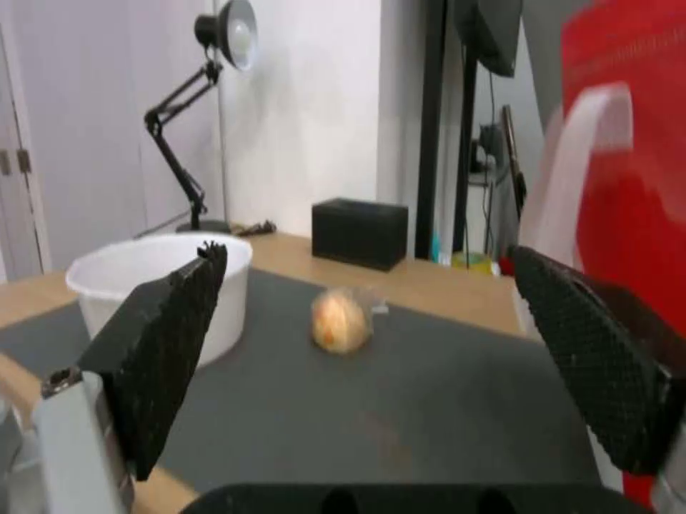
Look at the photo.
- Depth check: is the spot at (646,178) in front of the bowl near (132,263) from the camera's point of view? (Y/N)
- Y
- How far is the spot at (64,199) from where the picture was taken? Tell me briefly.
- Looks like 106.4 centimetres.
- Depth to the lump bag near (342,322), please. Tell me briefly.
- I'd estimate 46.6 centimetres.
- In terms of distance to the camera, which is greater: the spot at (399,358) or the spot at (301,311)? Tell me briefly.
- The spot at (301,311) lies farther out.
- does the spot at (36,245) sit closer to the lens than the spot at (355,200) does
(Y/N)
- N
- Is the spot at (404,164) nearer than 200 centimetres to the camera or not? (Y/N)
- Y
